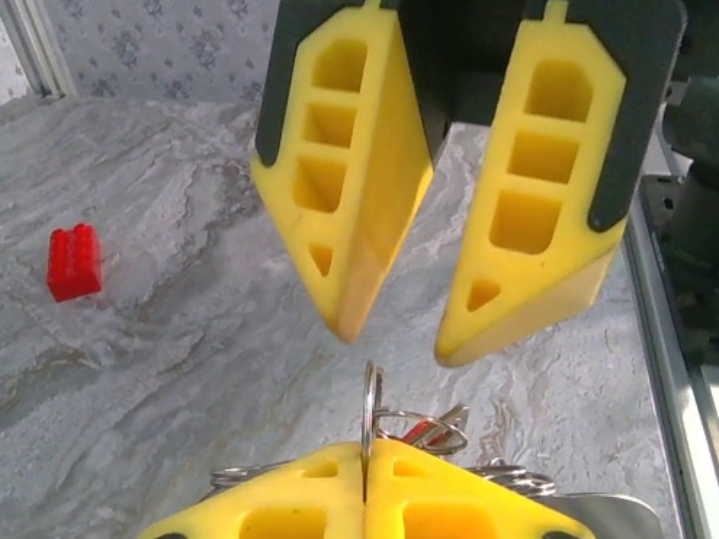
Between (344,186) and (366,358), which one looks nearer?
(344,186)

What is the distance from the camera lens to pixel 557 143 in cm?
9.8

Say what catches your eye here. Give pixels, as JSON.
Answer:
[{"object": "thin silver keyring", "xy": [371, 400]}]

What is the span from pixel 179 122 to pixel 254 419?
0.419 m

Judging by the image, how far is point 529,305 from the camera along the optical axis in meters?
0.099

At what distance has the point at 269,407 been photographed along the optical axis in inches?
12.62

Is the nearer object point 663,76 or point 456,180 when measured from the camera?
point 663,76

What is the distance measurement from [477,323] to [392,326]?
26.5 cm

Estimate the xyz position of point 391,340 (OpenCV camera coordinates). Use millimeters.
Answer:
(20, 44, 355)

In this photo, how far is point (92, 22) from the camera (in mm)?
734

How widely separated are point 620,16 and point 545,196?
0.106 feet

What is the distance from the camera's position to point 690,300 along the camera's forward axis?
358mm

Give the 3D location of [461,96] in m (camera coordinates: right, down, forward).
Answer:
(0.028, -0.047, 0.155)

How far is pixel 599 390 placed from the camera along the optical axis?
0.317 meters

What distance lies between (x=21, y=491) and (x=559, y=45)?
1.053 ft

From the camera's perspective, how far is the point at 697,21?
11.8 centimetres

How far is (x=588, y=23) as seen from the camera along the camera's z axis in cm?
9.6

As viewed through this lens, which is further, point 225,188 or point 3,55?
point 3,55
